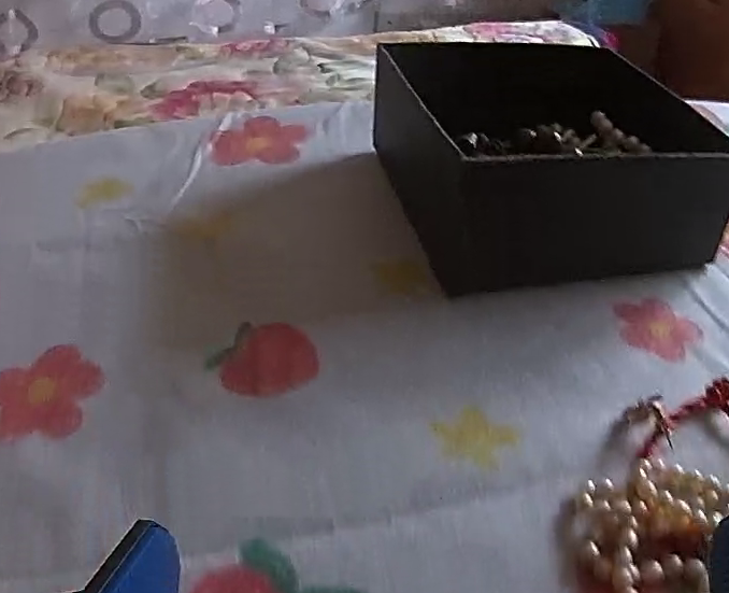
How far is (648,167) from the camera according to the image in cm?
22.1

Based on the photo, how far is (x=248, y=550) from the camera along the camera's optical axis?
0.162 m

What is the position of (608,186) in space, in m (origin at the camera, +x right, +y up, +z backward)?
(0.086, 0.040, -0.223)

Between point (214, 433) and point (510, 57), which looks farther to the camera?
point (510, 57)

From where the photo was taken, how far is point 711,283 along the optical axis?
25.4cm

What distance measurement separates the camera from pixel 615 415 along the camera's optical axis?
198mm

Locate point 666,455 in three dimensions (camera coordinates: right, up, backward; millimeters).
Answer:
(92, -49, -185)

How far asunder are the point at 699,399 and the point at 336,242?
153 mm

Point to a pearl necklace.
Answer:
(634, 573)

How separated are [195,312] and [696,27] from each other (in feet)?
6.224

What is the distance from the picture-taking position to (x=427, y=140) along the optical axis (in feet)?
0.787

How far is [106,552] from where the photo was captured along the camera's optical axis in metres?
0.159

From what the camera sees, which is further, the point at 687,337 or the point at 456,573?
the point at 687,337

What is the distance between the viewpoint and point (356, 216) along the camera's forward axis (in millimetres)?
286

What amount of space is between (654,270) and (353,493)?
16.2 cm

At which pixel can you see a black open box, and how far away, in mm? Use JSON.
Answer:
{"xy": [553, 219], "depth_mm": 228}

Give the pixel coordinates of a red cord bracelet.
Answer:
[717,404]

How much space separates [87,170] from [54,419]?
0.566 ft

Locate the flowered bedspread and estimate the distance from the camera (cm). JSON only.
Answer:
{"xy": [126, 358], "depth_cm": 21.8}

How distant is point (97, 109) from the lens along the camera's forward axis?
1017 mm

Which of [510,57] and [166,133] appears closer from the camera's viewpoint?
[510,57]
